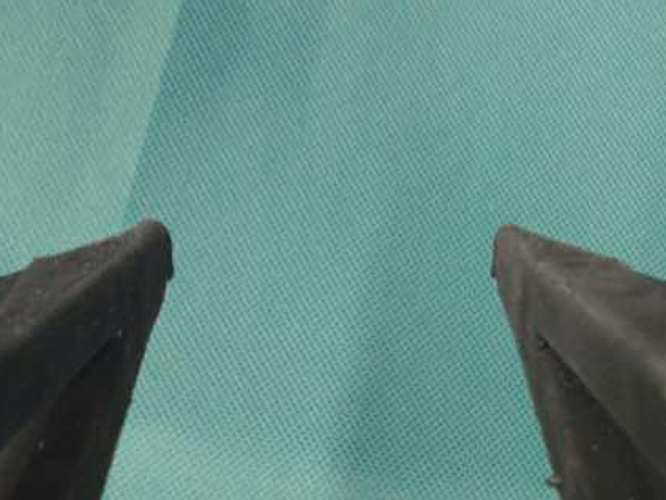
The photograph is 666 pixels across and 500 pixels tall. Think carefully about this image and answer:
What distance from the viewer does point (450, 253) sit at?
0.799ft

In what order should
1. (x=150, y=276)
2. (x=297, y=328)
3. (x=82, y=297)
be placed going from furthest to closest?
1. (x=297, y=328)
2. (x=150, y=276)
3. (x=82, y=297)

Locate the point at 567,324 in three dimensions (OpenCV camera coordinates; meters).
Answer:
(0.028, 0.009, 0.122)

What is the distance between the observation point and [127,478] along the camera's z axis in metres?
0.23

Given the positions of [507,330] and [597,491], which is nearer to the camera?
[597,491]

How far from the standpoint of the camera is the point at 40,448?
0.12 metres

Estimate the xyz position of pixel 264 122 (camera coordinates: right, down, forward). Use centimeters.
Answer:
(-1.6, -3.0, 24.4)

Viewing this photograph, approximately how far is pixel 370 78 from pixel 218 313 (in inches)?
2.67

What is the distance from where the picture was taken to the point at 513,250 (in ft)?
0.48

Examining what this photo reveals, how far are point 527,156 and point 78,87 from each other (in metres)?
0.11

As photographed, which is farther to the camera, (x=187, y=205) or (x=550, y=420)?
(x=187, y=205)

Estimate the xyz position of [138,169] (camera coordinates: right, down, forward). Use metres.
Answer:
(-0.045, -0.019, 0.238)

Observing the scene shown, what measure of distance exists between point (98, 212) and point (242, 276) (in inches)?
1.41

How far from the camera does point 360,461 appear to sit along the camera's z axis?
0.764 ft

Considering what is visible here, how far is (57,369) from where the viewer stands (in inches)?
4.36

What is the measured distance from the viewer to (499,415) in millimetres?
238

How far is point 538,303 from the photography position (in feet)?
0.44

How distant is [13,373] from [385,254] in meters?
0.15

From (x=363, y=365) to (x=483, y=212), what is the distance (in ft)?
0.15

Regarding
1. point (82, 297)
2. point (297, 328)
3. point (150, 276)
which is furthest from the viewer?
point (297, 328)

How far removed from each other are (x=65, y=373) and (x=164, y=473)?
11.9 cm

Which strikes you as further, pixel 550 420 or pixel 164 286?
pixel 164 286

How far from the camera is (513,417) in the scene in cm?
23.9
